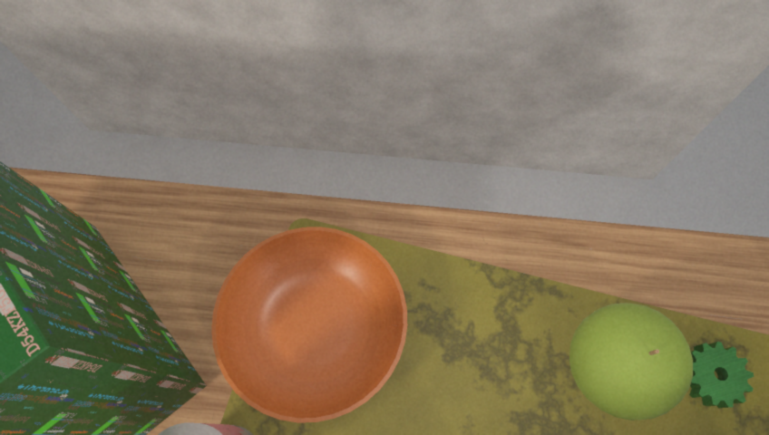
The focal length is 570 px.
Between the spot at pixel (x=346, y=319) and the spot at pixel (x=400, y=23), the greater distance from the camera belongs to the spot at pixel (x=400, y=23).
Between the bowl seen at (x=309, y=324) and the spot at pixel (x=618, y=391), the greater distance from the camera belongs to the bowl seen at (x=309, y=324).
Measured from the camera, the gear seen at (x=726, y=378) is 42.0 centimetres away.
The distance between the lens and the spot at pixel (x=382, y=356) is 42.6 centimetres.
